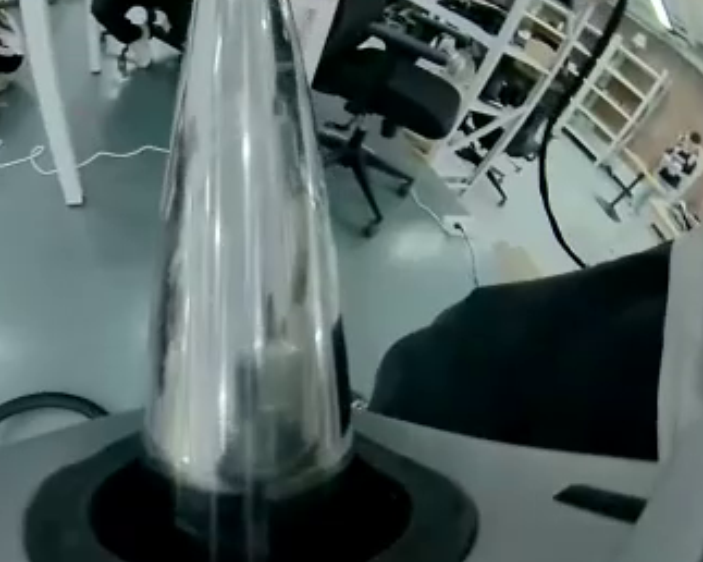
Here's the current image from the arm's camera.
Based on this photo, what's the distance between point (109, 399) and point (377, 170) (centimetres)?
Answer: 147.0 centimeters
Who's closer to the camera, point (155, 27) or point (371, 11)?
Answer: point (371, 11)
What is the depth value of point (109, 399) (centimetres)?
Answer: 63.4 centimeters
